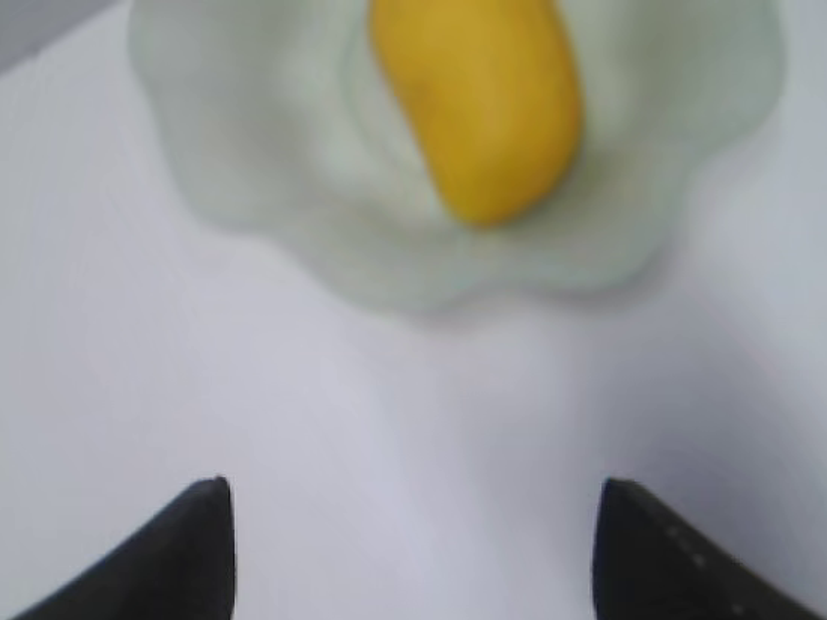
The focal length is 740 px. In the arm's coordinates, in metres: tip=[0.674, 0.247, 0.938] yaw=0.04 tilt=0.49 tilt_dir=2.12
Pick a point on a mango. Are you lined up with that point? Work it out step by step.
Mango: at (481, 71)
Spot straight below the gripper: (509, 455)
Gap right in the image ≈ -0.003 m
Gap up in the image ≈ 0.121 m
Image right, in the arm's axes = (cos(yaw), sin(yaw)) = (cos(0.04), sin(0.04)) = (0.999, 0.040)
Image up, in the arm's axes = (-sin(yaw), cos(yaw)) = (-0.040, 0.999)
Move = gap right · image right + gap up · image up = -0.003 · (0.999, 0.040) + 0.121 · (-0.040, 0.999) = (-0.008, 0.121) m
New position = tip + move = (0.674, 0.247) + (-0.008, 0.121) = (0.666, 0.368) m
Distance to move = √((-0.008)² + 0.121²) = 0.121 m
Lined up (within 0.02 m)? 0.121 ≥ 0.02, so no
